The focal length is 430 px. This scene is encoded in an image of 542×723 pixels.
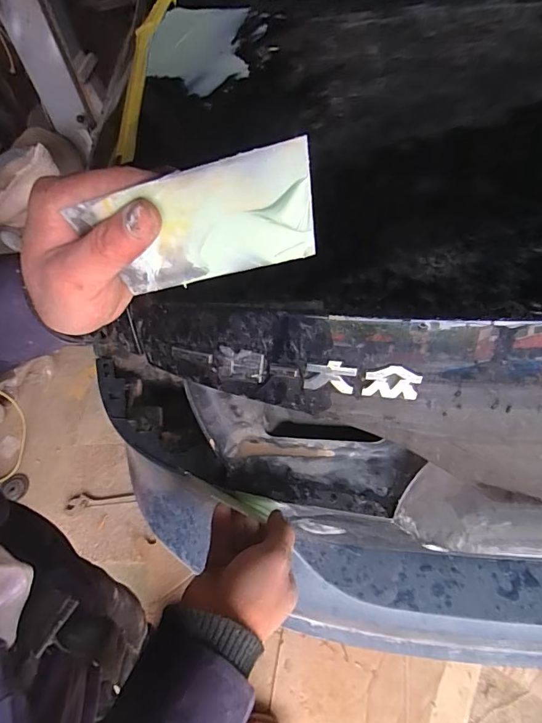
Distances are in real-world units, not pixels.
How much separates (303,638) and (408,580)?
2.606 feet

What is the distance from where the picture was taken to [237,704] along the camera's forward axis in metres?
0.29

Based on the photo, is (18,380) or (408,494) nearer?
(408,494)

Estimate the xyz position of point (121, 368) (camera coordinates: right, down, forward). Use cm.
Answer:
(-20.2, 1.0, 58.0)

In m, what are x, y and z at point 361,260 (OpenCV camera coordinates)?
(0.060, -0.067, 0.286)

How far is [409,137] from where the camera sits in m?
0.33

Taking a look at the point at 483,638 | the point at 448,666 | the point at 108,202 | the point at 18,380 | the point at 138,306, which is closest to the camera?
the point at 108,202

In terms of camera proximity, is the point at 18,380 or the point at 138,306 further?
the point at 18,380

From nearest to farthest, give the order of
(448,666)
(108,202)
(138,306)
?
(108,202) < (138,306) < (448,666)

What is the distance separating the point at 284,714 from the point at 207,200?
1275 mm

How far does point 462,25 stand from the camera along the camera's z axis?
37.5 centimetres

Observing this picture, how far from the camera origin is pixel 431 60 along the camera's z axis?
361mm

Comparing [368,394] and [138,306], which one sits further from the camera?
[138,306]

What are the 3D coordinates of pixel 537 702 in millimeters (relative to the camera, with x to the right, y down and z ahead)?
(655, 838, 1056)

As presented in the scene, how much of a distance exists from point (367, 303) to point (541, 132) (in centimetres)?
18.4

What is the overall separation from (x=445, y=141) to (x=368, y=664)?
4.039 feet

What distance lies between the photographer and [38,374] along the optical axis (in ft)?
5.87

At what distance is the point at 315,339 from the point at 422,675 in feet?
3.85

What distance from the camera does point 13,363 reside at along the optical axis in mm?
318

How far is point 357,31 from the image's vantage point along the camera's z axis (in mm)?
399

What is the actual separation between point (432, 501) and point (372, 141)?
0.34 meters

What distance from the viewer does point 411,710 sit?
1033 millimetres

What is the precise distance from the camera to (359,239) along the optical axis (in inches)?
11.65
